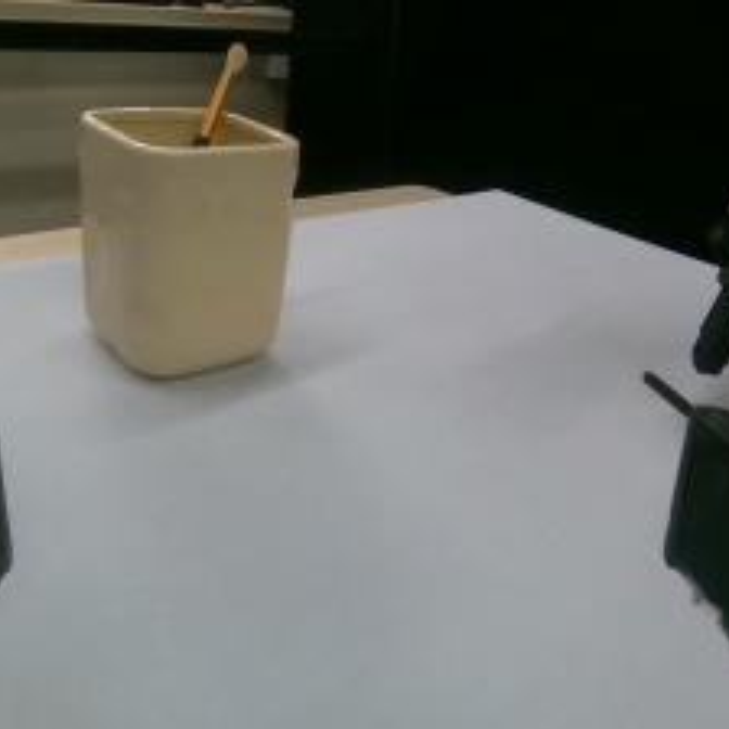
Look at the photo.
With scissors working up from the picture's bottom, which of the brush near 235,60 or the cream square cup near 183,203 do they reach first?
the cream square cup

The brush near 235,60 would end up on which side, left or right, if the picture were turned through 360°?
left

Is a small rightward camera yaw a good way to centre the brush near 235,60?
no

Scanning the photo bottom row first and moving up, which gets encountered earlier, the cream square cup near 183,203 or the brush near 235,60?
the cream square cup

